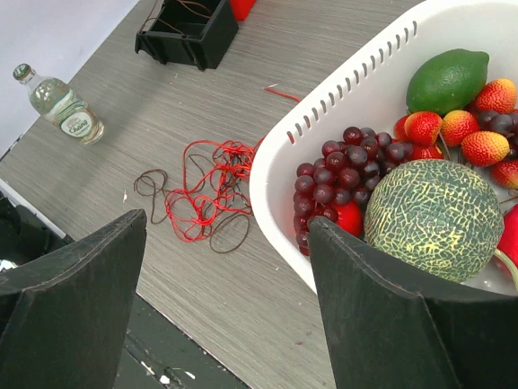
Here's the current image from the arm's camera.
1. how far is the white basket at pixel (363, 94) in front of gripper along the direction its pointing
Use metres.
0.233 metres
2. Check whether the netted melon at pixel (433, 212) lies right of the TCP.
Yes
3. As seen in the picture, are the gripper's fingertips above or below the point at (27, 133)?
Below
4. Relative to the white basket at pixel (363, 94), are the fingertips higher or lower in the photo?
Lower
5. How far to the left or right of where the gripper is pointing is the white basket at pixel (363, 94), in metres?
Right by 0.143 metres
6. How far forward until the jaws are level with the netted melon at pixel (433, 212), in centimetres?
8.5 centimetres
